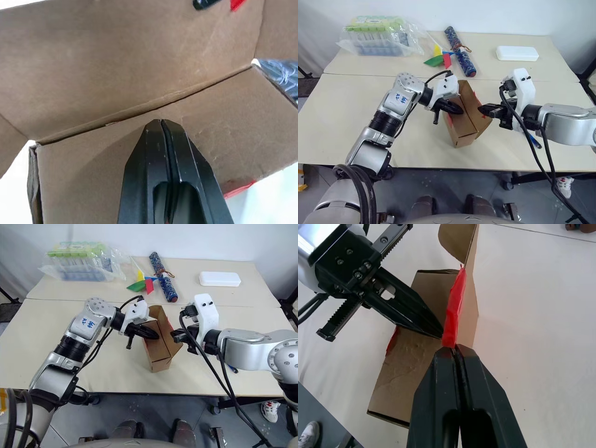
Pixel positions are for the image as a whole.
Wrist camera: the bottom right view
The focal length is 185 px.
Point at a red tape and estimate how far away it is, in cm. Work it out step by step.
Position in the image: (454, 310)
Opposite edges: (447, 347), (460, 268)
Apparent span = √((460 - 447)² + (347 - 268)²) = 80 px
True span ≈ 4.4 cm
Depth = focal length × true span / apparent span = 185 × 4.4 / 80 = 10.2 cm
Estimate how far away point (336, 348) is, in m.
0.299
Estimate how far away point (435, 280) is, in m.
0.175
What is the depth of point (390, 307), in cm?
14.5
